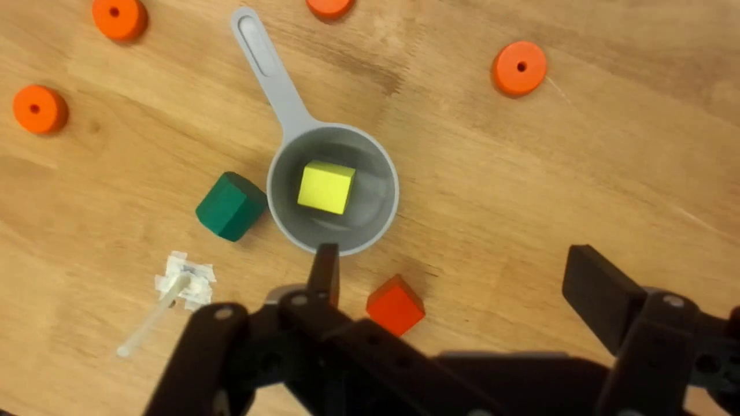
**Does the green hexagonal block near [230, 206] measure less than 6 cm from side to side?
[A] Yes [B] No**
A

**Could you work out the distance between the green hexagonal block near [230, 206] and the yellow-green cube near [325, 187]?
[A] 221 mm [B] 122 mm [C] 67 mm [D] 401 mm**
C

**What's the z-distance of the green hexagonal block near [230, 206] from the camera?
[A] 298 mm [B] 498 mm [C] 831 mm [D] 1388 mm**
A

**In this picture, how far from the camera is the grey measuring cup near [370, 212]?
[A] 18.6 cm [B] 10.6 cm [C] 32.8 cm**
C

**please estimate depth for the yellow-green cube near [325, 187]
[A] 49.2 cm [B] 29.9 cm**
B

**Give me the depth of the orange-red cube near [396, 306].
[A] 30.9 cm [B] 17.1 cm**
A

